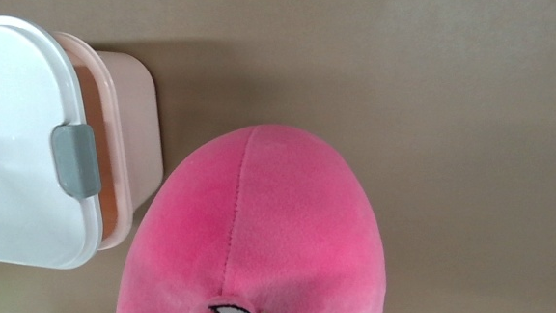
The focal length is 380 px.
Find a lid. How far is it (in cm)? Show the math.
Location: (20, 184)
Edges: (21, 20), (21, 263)
Span in the image = 263 - 20 = 243 px
Real span ~ 24.1 cm
Depth = focal length * real span / span in the image = 380 * 24.1 / 243 = 37.7 cm
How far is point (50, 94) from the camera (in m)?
0.319
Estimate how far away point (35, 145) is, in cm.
34.2
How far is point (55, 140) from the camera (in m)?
0.327
